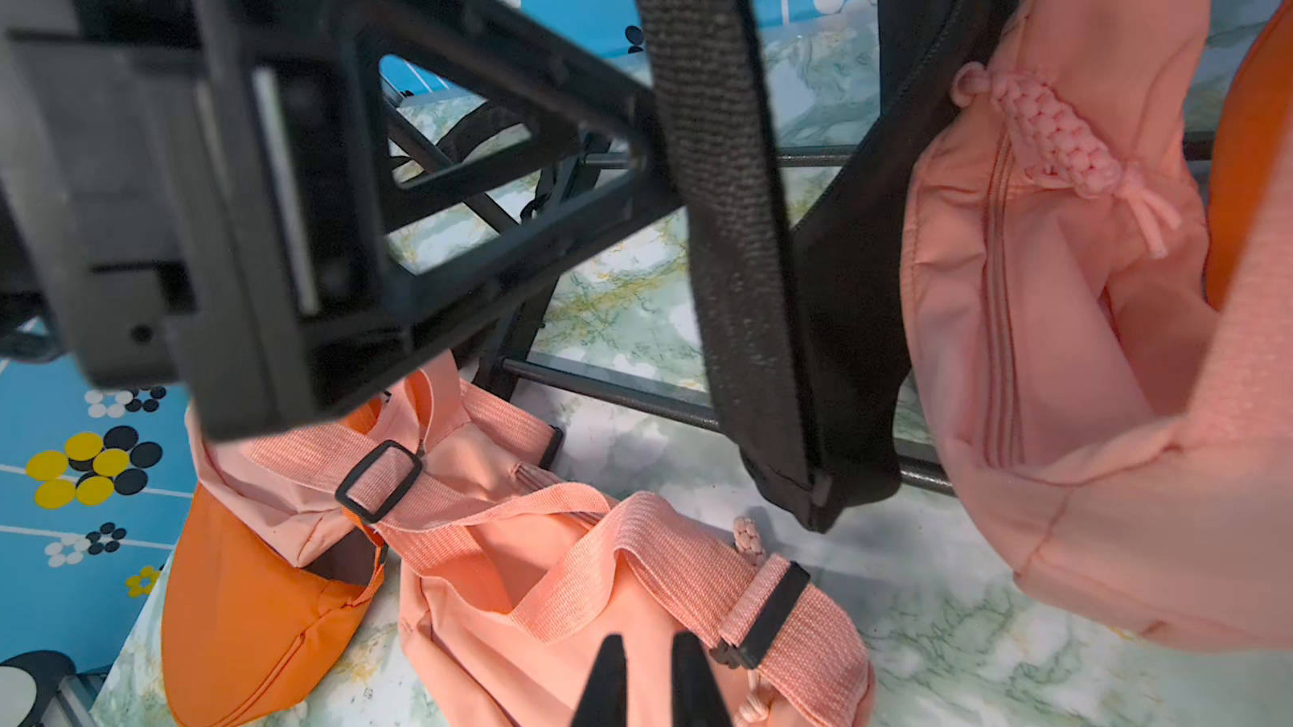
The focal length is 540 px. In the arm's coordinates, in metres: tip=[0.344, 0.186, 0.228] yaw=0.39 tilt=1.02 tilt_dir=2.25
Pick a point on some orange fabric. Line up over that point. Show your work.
Orange fabric: pixel (1264, 90)
Going straight down, the gripper lands at: (781, 669)
Error right in the image ≈ 0.192 m
Error up in the image ≈ 0.168 m
Image right, in the arm's axes = (cos(yaw), sin(yaw)) = (cos(0.39), sin(0.39)) = (0.925, 0.380)
Image up, in the arm's axes = (-sin(yaw), cos(yaw)) = (-0.380, 0.925)
Move = error right × image right + error up × image up = 0.192 × (0.925, 0.380) + 0.168 × (-0.380, 0.925) = (0.114, 0.228) m
Goal = tip + move = (0.344, 0.186) + (0.114, 0.228) = (0.458, 0.414) m
Distance to move = √(0.114² + 0.228²) = 0.255 m
Lined up to begin with (within 0.02 m)? 0.255 ≥ 0.02, so no
